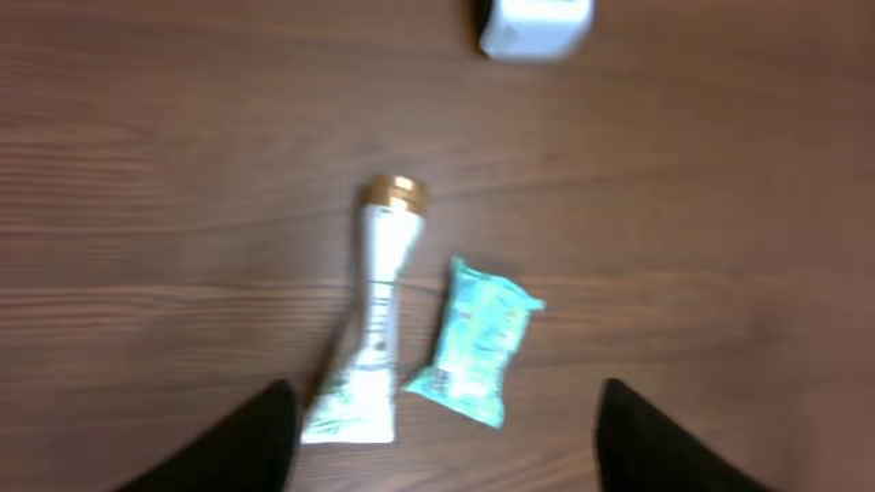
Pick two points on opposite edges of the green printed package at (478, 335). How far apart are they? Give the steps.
True span: about 11.8 cm
Opposite edges: (451, 409), (501, 277)
Span in the image = sqrt((501 - 451)^2 + (409 - 277)^2) = 141 px
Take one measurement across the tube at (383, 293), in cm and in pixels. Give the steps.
True span: about 20.4 cm
Opposite edges: (346, 442), (412, 180)
Span in the image = sqrt((412 - 346)^2 + (442 - 180)^2) = 270 px
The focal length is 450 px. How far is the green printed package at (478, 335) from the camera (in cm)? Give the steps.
Depth = focal length * true span / span in the image = 450 * 11.8 / 141 = 37.7 cm
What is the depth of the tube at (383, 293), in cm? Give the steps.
Depth = focal length * true span / span in the image = 450 * 20.4 / 270 = 34.0 cm
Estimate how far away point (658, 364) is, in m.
0.45
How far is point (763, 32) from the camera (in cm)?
52.1
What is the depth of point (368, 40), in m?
0.40
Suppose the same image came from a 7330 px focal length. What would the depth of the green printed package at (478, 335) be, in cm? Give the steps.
Depth = focal length * true span / span in the image = 7330 * 11.8 / 141 = 613.4 cm
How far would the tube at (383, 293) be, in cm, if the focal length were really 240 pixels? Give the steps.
Depth = focal length * true span / span in the image = 240 * 20.4 / 270 = 18.1 cm
